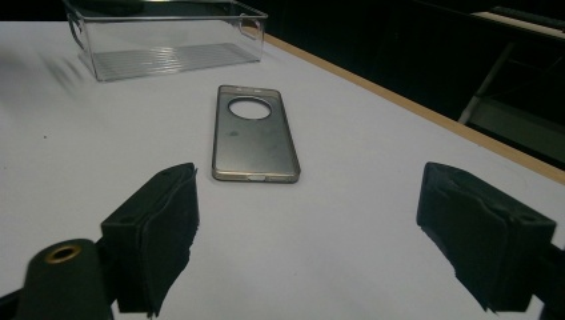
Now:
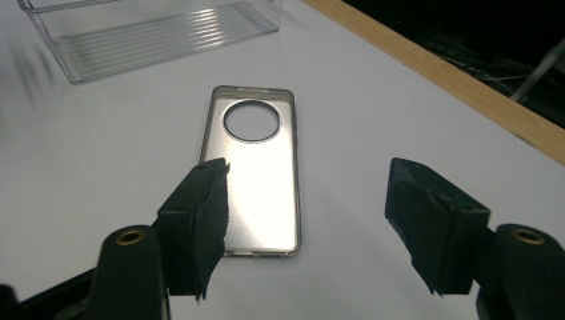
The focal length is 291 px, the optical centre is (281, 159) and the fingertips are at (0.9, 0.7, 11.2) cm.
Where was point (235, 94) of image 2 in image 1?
[235, 92]
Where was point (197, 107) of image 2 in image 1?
[206, 99]
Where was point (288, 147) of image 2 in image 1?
[280, 123]
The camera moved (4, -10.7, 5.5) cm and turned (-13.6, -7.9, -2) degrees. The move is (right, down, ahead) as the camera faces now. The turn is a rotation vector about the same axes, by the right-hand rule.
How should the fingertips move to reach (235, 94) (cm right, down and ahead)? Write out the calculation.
Same point in image 1: (235, 92)
Lens distortion: small
With the camera's turn undone = (235, 92) rotated by (13.6, 7.9, 2) degrees = (277, 14)
Disparity in y = 14 - 94 = -80 px
Pixels from centre = 14 - 159 = -145 px
Depth = (focal length × move down - pixels from centre × move ahead) / disparity = (291 × (-10.7) - (-145) × 5.5) / (-80) = (-3113.7 - (-797.5)) / (-80) = -2316.2 / (-80) = 29.0 cm
Right of the camera = (x - centre x) × depth / focal length = (235 - 281) × 29.0 / 291 = -4.6 cm
Down from the camera = (y - centre y) × depth / focal length = (94 - 159) × 29.0 / 291 = -6.5 cm
Offset = (right, down, depth) - fingertips = (-4.6, -6.5, 29.0) - (0.9, 0.7, 11.2) = (-5.5, -7.2, 17.8) cm
Is that point where the fingertips would close? no
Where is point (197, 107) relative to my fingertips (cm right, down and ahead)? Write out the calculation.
Same point in image 1: (206, 99)
Lens distortion: small
With the camera's turn undone = (206, 99) rotated by (13.6, 7.9, 2) degrees = (247, 22)
Disparity in y = 22 - 107 = -85 px
Pixels from centre = 22 - 159 = -137 px
Depth = (focal length × move down - pixels from centre × move ahead) / disparity = (291 × (-10.7) - (-137) × 5.5) / (-85) = (-3113.7 - (-753.5)) / (-85) = -2360.2 / (-85) = 27.8 cm
Right of the camera = (x - centre x) × depth / focal length = (197 - 281) × 27.8 / 291 = -8.0 cm
Down from the camera = (y - centre y) × depth / focal length = (107 - 159) × 27.8 / 291 = -5.0 cm
Offset = (right, down, depth) - fingertips = (-8.0, -5.0, 27.8) - (0.9, 0.7, 11.2) = (-8.9, -5.7, 16.6) cm
Is that point where the fingertips would close? no
